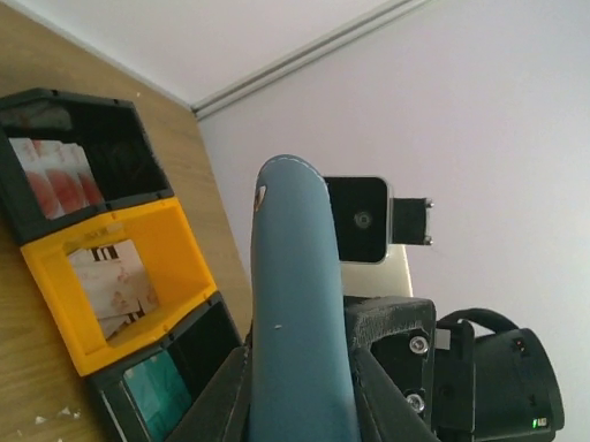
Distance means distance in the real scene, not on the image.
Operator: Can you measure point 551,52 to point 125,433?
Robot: 788 millimetres
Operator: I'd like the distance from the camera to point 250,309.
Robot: 771 millimetres
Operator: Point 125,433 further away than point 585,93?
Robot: no
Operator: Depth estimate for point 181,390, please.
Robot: 520 millimetres
